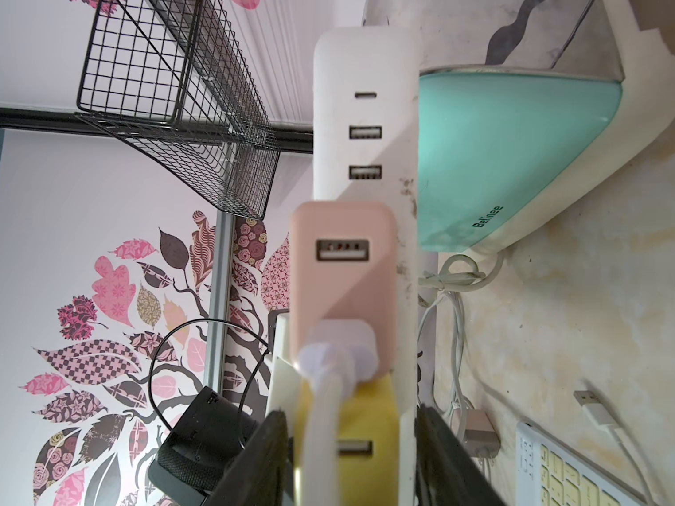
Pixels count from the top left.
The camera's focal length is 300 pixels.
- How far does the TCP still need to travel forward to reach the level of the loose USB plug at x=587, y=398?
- Close to 9.8 cm.
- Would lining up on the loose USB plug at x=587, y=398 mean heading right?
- Yes
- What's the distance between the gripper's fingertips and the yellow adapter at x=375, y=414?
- The gap is 3.1 cm.
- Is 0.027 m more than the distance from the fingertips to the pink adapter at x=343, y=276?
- No
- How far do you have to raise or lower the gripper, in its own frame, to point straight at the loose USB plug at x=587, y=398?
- Shift 10.5 cm down.
